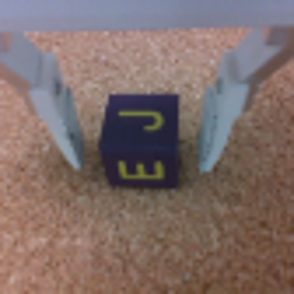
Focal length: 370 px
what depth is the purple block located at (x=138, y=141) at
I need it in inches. about 6.4 in
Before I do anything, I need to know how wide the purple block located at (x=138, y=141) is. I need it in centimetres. about 3.3 cm
